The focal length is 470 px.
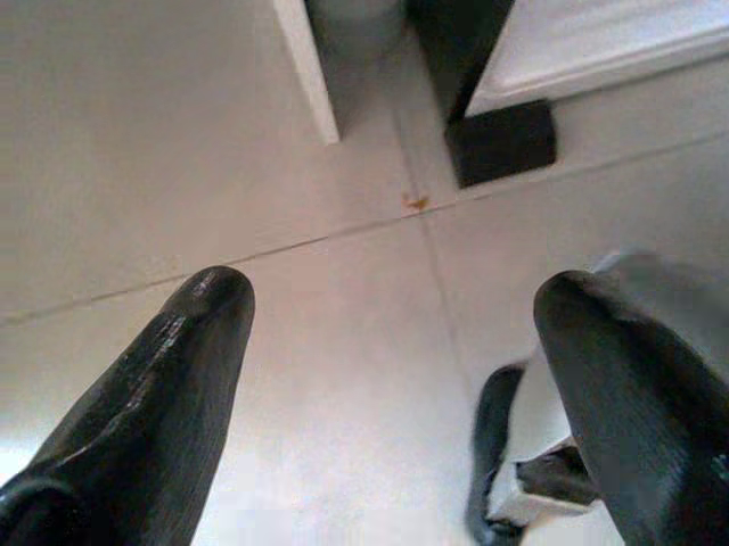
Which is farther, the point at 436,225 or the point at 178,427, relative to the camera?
the point at 436,225

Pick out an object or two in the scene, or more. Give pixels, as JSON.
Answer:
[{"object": "black block", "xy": [501, 140]}]

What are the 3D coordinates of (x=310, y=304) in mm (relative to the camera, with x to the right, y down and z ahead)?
(-64, 39, 525)

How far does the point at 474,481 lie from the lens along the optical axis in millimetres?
476

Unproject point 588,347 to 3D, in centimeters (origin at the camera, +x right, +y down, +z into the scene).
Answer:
(3.9, 1.4, 8.1)

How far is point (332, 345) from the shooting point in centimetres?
52.2

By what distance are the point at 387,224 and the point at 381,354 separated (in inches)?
5.78

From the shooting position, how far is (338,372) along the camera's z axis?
0.520 m

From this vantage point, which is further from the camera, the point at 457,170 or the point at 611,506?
the point at 457,170

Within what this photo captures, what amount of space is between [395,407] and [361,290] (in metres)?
0.136

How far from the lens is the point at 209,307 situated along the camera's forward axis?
0.081 m

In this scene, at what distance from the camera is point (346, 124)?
543mm

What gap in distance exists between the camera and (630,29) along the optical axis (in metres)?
0.428

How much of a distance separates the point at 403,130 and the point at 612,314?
492 millimetres

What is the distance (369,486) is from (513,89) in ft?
1.440

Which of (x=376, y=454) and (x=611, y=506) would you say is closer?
(x=611, y=506)

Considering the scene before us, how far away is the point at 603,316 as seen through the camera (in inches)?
3.10

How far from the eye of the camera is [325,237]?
0.530m
